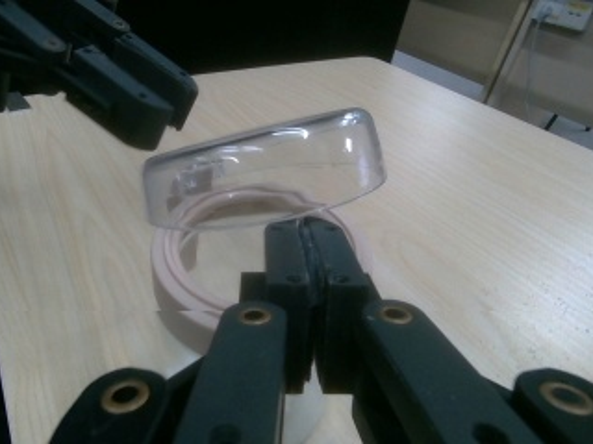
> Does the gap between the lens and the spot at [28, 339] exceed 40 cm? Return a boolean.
False
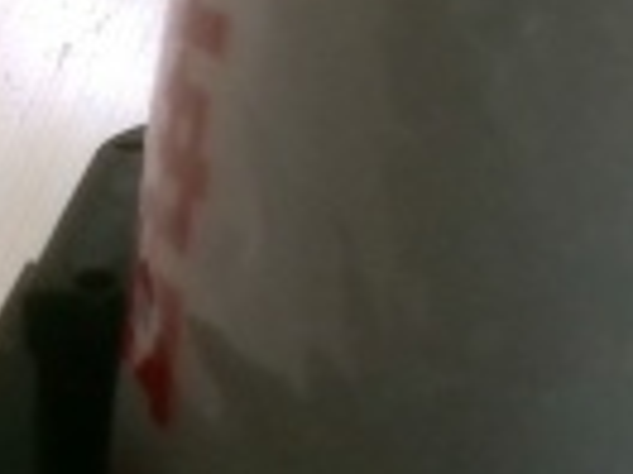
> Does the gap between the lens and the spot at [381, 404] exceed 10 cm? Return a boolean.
False
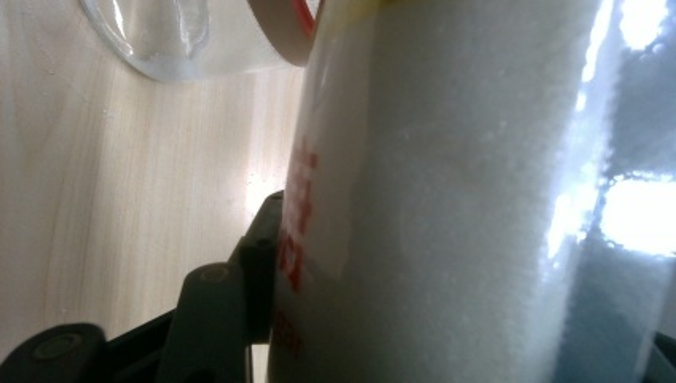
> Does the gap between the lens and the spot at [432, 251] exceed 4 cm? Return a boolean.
True
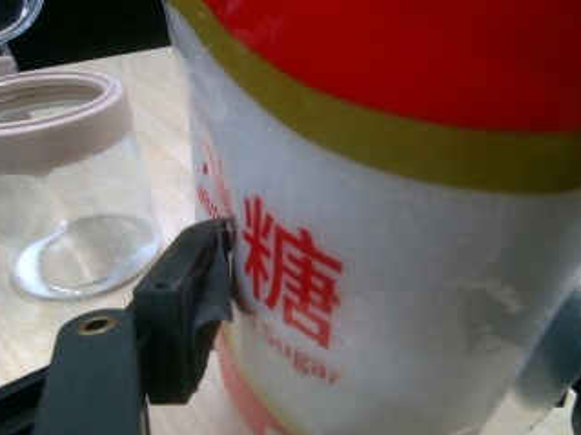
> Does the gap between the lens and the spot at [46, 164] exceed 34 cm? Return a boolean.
False
